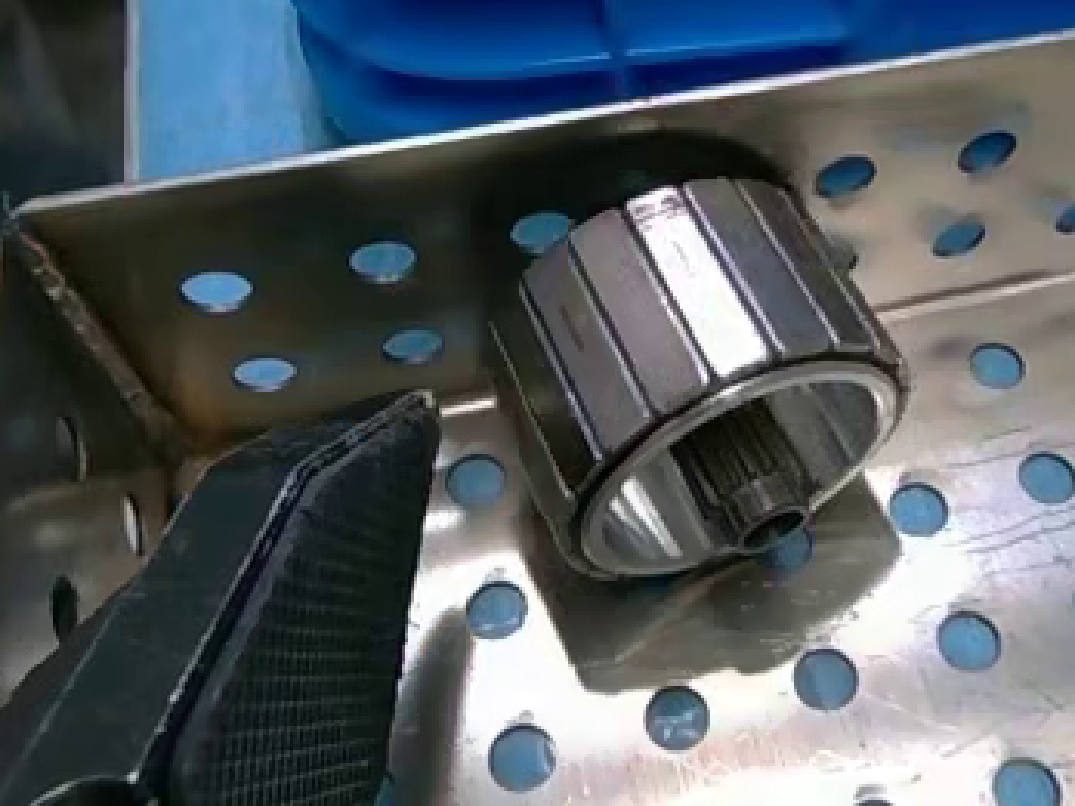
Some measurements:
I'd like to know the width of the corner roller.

Approximately 3.2 cm.

